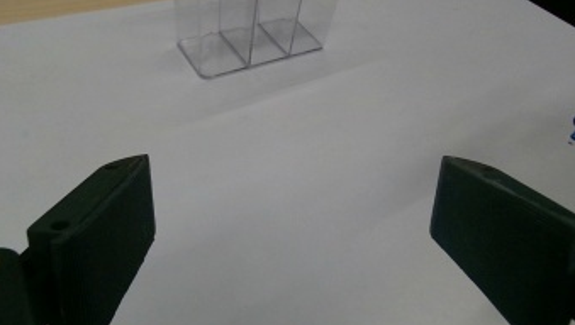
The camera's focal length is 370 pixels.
Along the camera's viewing axis, the point at <114, 17> is 33.5 centimeters out.
The point at <379, 247> and the point at <216, 256> are 10.0 centimeters apart.
In the comparison between the point at <312, 202> and the point at <450, 149>, the closer to the camera is the point at <312, 202>.
The distance from the point at <143, 176> to the point at <450, 149> is 26.3 centimeters.
The point at <143, 176> lies at roughly 9.2 centimeters from the camera.
The point at <236, 124> and the point at <312, 202> sit about 8.4 centimeters from each other.
